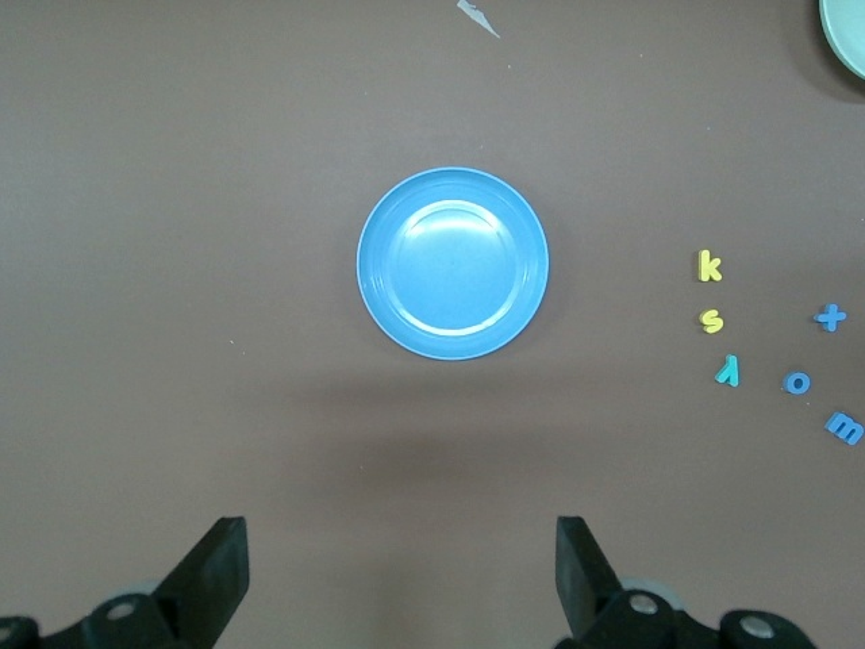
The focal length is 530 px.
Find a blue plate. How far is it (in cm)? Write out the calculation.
Position in the image: (452, 249)
Opposite edges: (357, 263), (548, 263)
Size in pixels = 548 - 357 = 191 px
Actual size ≈ 19.6 cm
Distance from the camera = focal length * actual size / size in pixels = 530 * 19.6 / 191 = 54.4 cm
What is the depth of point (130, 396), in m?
0.586
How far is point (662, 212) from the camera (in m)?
0.555
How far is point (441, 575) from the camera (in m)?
0.609
